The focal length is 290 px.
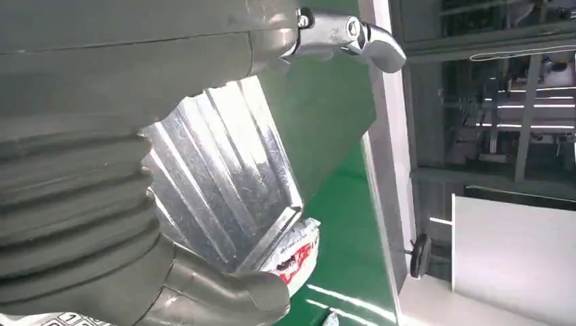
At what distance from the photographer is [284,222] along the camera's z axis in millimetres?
381

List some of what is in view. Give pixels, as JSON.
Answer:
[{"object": "tray", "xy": [224, 176]}, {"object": "parcel", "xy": [297, 250]}]
